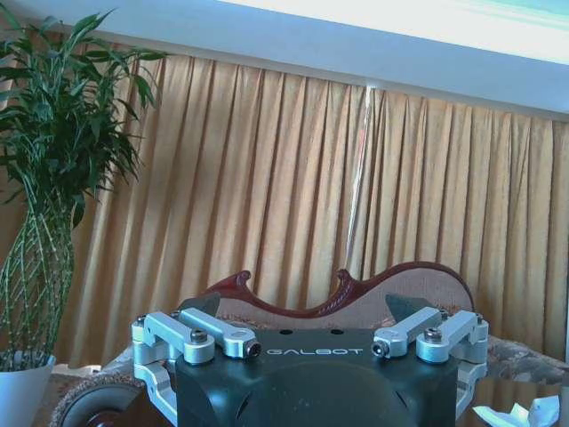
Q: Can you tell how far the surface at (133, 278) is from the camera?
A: 242.5 centimetres or so.
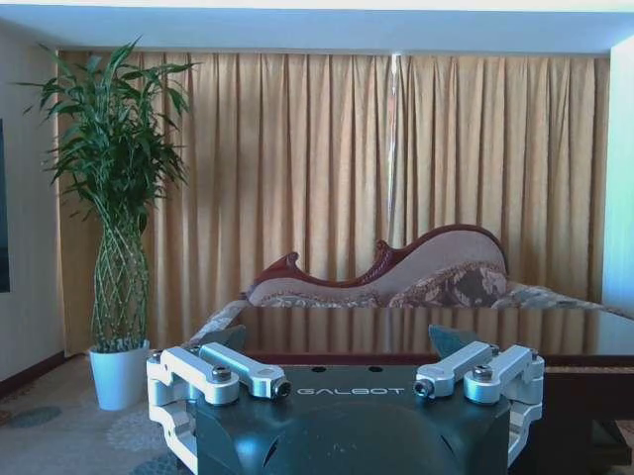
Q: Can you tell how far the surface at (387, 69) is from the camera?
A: 294.4 centimetres or so.
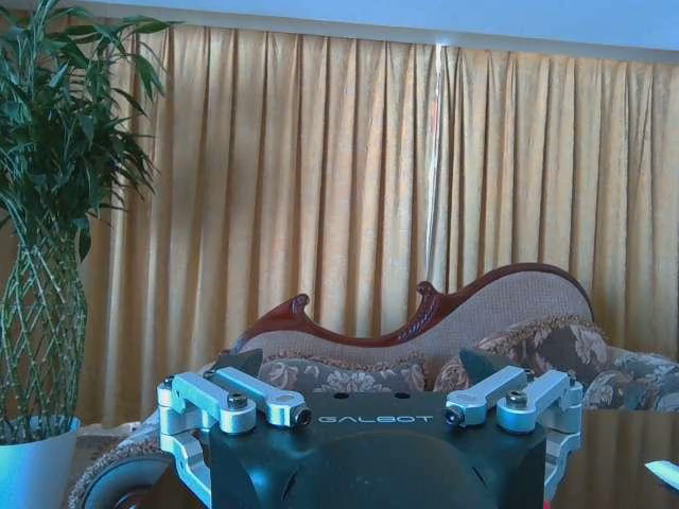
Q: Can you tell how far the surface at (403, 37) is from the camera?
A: 239.1 centimetres or so.
